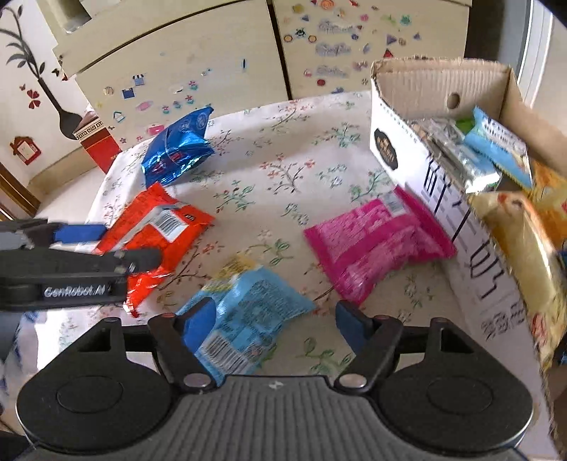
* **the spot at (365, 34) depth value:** 9.1 inches.
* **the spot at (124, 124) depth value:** 12.3 inches.
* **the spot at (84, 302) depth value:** 4.2 inches.
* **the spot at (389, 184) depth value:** 8.2 inches.
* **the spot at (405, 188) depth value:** 7.3 inches.
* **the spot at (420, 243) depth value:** 5.6 inches.
